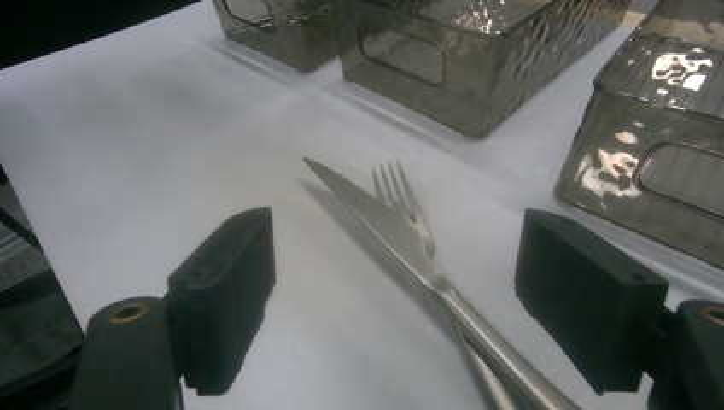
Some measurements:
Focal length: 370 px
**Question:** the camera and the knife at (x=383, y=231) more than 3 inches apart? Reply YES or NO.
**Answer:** YES

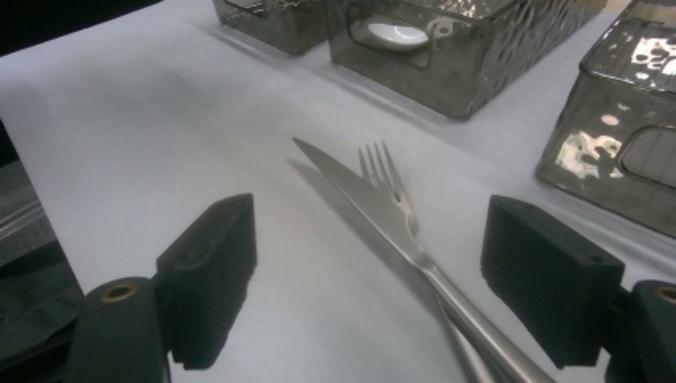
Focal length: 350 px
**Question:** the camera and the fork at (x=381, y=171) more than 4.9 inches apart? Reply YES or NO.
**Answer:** YES

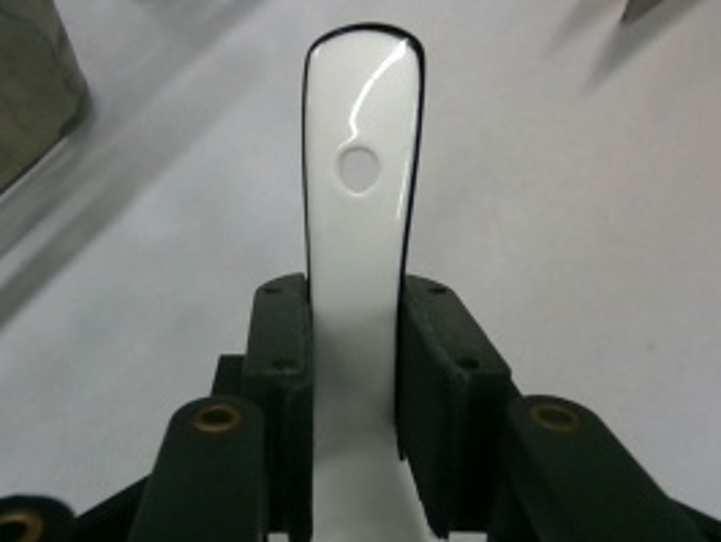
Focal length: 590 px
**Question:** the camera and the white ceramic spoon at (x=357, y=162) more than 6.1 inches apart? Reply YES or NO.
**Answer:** NO

